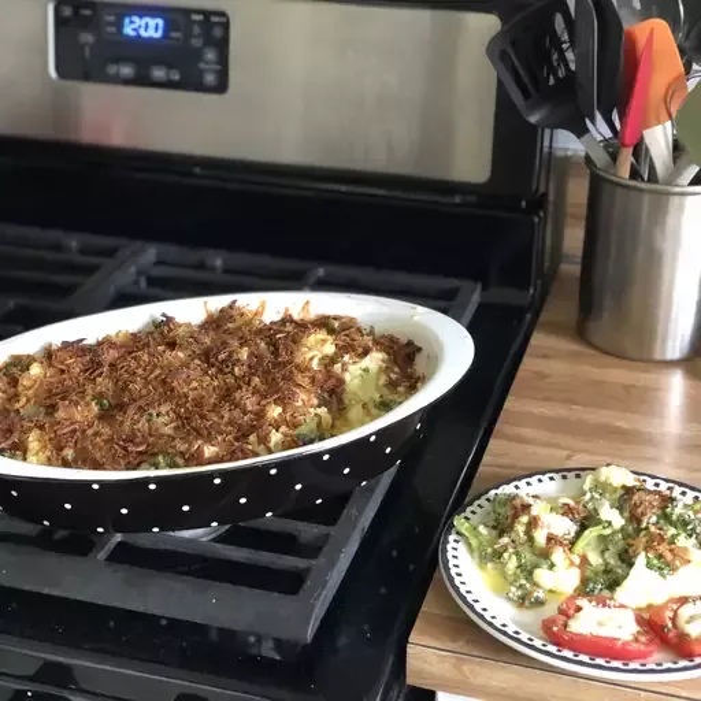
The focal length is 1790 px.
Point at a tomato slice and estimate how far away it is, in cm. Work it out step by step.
Pixel: (598, 642)
Edge pixels: (544, 620), (659, 648)
Size in the image = √((659 − 544)² + (648 − 620)²) = 118 px
Physical size ≈ 7.1 cm
Depth = focal length × physical size ÷ size in the image = 1790 × 7.1 ÷ 118 = 107.7 cm
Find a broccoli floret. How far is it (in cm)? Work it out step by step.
Pixel: (475, 540)
Edge pixels: (456, 516), (492, 559)
Size in the image = √((492 − 456)² + (559 − 516)²) = 56 px
Physical size ≈ 3.6 cm
Depth = focal length × physical size ÷ size in the image = 1790 × 3.6 ÷ 56 = 115.1 cm
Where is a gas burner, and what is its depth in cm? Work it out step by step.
Pixel: (201, 533)
Edge pixels: (166, 534), (230, 526)
Size in the image = √((230 − 166)² + (534 − 526)²) = 64 px
Physical size ≈ 4.4 cm
Depth = focal length × physical size ÷ size in the image = 1790 × 4.4 ÷ 64 = 123.1 cm
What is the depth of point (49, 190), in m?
1.66
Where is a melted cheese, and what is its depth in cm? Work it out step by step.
Pixel: (603, 622)
Edge pixels: (571, 618), (637, 626)
Size in the image = √((637 − 571)² + (626 − 618)²) = 66 px
Physical size ≈ 4.0 cm
Depth = focal length × physical size ÷ size in the image = 1790 × 4.0 ÷ 66 = 108.5 cm
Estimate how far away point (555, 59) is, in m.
1.38
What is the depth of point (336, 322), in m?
1.34
